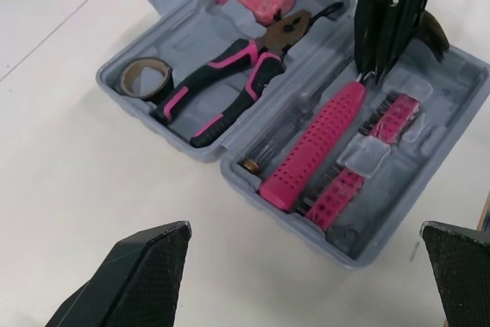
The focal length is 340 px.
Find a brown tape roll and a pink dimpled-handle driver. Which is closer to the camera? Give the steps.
Brown tape roll: at (142, 88), depth ≈ 26.6 cm
Pink dimpled-handle driver: at (315, 142), depth ≈ 23.7 cm
Depths: 23.7 < 26.6
Closer to the camera: pink dimpled-handle driver
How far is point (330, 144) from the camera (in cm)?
23.8
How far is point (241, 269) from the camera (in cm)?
22.1
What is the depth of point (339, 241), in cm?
22.2
